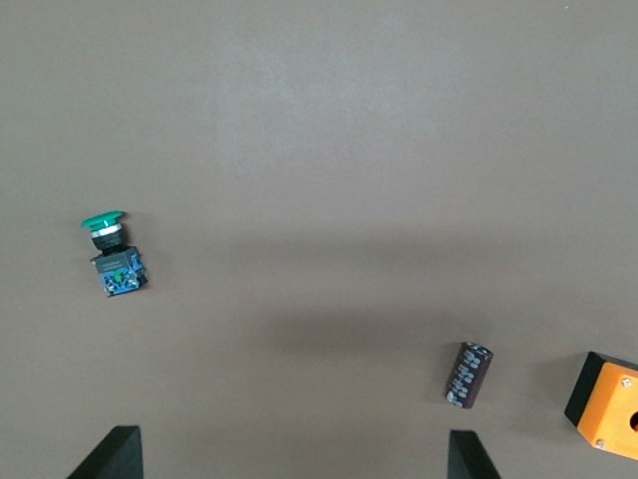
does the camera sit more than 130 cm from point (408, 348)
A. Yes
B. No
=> B
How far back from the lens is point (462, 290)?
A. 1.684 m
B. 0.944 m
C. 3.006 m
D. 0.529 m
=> D
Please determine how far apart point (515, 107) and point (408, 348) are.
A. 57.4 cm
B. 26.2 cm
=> B
